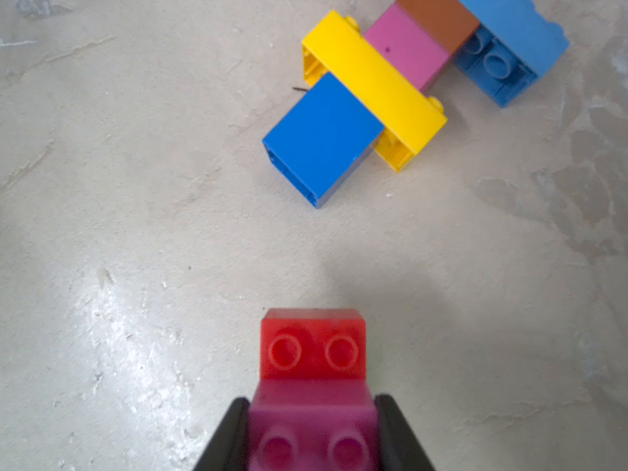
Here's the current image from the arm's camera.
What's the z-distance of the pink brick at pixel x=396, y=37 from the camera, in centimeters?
~14.7 centimeters
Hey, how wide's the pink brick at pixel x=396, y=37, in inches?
~0.7 inches
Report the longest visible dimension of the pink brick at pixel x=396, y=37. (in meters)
~0.032 meters
